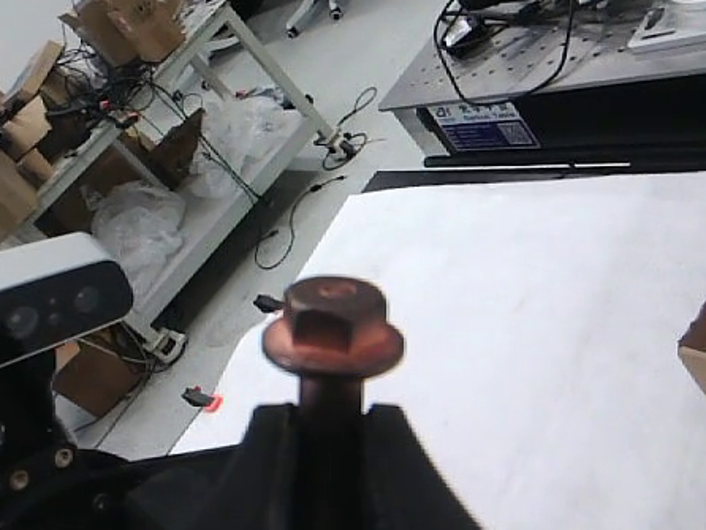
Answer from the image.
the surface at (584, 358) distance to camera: 0.54 m
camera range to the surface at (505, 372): 0.57 m
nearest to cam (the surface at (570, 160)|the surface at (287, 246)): the surface at (570, 160)
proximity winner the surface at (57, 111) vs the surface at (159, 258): the surface at (57, 111)
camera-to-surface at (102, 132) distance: 2.12 m
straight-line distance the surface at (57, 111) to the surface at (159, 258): 0.56 m
